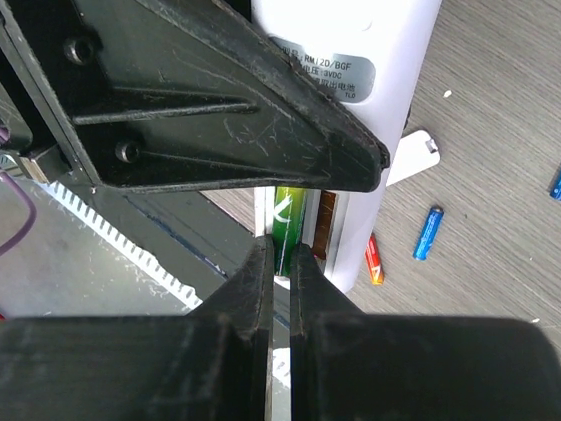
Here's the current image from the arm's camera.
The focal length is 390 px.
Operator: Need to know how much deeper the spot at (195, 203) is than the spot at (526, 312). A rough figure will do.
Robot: 8 cm
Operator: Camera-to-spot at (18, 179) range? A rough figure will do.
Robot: 45 cm
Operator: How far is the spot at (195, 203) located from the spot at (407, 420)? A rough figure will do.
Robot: 35 cm
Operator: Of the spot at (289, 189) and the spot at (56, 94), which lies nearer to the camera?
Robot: the spot at (56, 94)
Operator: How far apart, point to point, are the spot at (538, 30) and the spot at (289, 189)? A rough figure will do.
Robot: 21 cm
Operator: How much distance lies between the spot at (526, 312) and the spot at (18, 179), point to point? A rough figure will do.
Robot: 52 cm
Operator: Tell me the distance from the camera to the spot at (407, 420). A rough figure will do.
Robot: 3 cm
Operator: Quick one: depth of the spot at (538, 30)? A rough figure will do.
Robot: 22 cm
